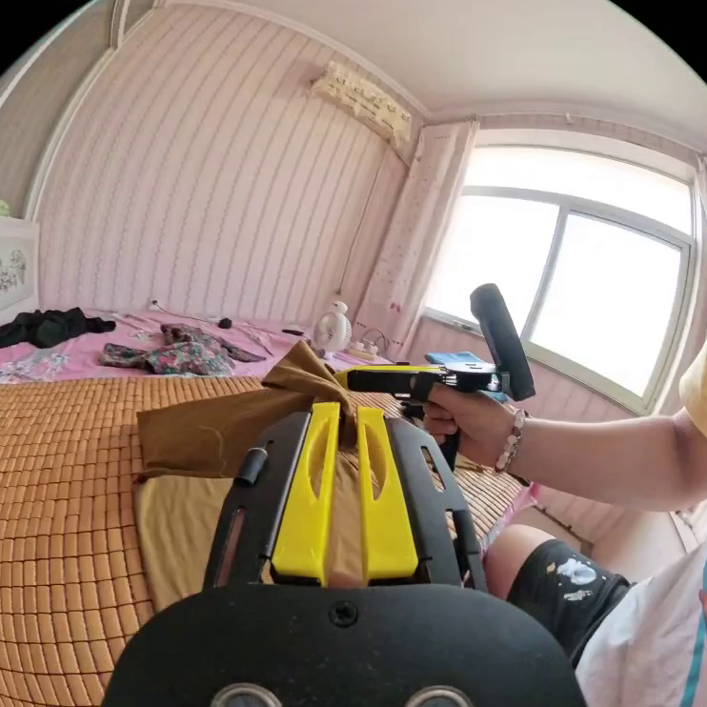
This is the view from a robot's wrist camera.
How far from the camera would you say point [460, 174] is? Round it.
2.0 meters
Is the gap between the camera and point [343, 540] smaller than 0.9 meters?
yep
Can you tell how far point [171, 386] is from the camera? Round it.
0.7 meters
